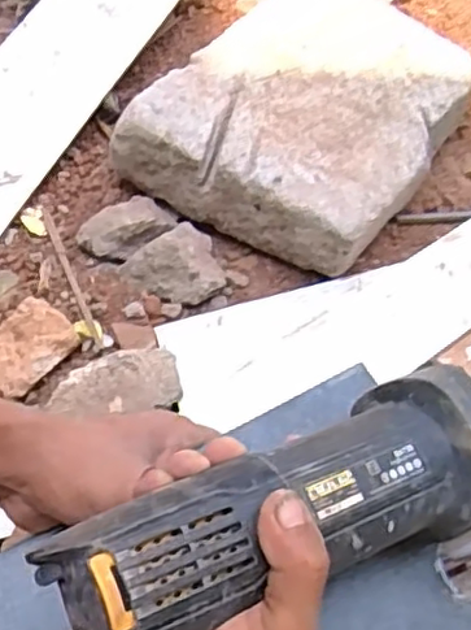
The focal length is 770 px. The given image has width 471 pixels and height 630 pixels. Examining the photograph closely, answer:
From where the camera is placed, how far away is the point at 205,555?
0.288 metres

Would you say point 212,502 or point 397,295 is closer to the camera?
point 212,502

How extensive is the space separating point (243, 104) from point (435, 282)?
193mm

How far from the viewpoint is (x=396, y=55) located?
0.615 m

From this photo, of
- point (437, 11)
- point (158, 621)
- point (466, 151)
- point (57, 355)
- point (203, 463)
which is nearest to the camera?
point (158, 621)

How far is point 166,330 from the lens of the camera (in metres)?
0.550

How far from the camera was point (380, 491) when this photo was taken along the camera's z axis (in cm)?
33.2

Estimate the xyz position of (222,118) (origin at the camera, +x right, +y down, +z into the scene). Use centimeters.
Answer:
(-1.0, -14.5, 56.5)

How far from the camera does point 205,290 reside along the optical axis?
1.849 ft

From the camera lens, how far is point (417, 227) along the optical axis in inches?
24.75

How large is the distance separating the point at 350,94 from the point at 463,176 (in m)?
0.128

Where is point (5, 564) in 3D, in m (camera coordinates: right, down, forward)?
(-0.112, 0.121, 0.379)

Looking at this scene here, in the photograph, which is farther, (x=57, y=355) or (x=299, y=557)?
(x=57, y=355)

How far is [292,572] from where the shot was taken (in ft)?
0.936

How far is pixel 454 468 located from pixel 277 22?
0.406 metres

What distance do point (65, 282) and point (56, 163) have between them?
4.43 inches

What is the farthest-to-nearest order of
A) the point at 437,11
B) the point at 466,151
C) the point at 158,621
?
1. the point at 437,11
2. the point at 466,151
3. the point at 158,621

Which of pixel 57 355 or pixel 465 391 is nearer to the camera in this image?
pixel 465 391

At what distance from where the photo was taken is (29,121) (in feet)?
1.995

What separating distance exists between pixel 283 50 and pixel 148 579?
45.1 centimetres

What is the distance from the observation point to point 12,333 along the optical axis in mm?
522

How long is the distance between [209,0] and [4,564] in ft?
1.786

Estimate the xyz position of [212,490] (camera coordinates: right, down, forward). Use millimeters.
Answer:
(-9, 68, 305)
